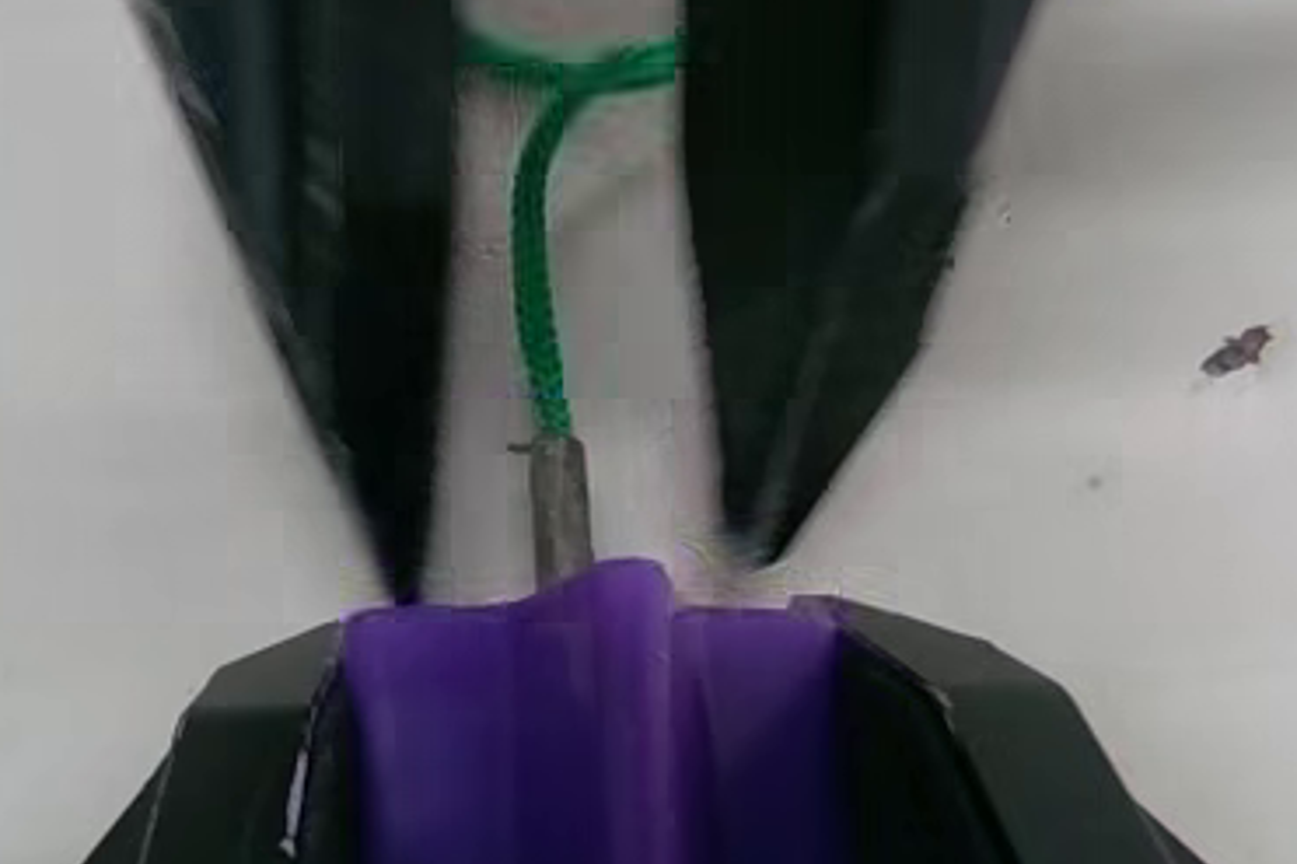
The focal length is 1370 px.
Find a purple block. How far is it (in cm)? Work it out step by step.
Pixel: (599, 827)
Edges: (366, 839), (838, 814)
Apparent size = √((838 − 366)² + (839 − 814)²) = 473 px
True size ≈ 2.9 cm
Distance = focal length × true size ÷ apparent size = 1370 × 2.9 ÷ 473 = 8.4 cm
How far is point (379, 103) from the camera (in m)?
0.080
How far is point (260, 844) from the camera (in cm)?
6.8
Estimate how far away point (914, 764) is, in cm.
7.4
